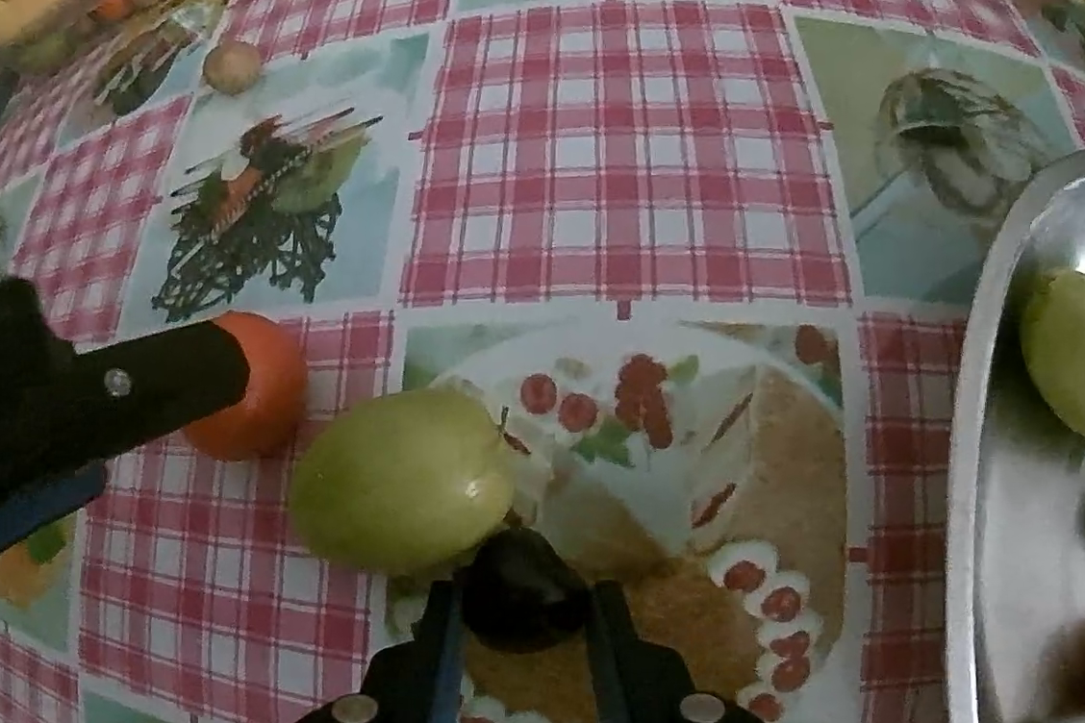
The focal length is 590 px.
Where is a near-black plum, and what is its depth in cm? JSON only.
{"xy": [521, 592], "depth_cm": 11.8}
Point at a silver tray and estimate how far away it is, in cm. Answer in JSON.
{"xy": [993, 516], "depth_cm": 11.4}
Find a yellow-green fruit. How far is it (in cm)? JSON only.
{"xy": [401, 480], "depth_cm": 11.2}
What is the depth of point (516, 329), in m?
0.15
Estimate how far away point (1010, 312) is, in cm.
10.9
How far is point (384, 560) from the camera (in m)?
0.12
